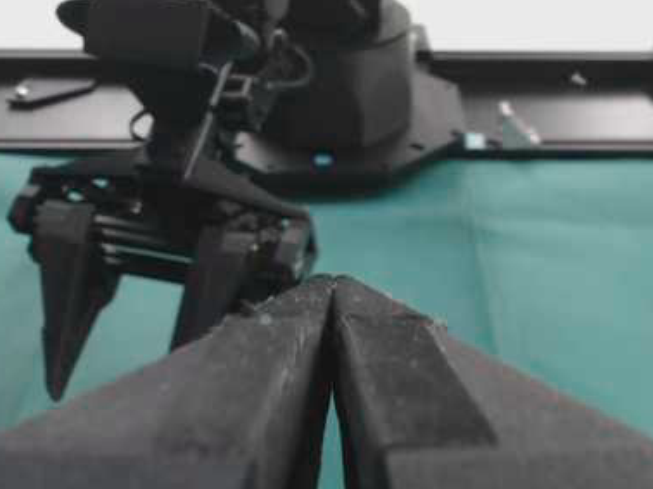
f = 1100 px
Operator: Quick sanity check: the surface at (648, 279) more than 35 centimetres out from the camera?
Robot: Yes
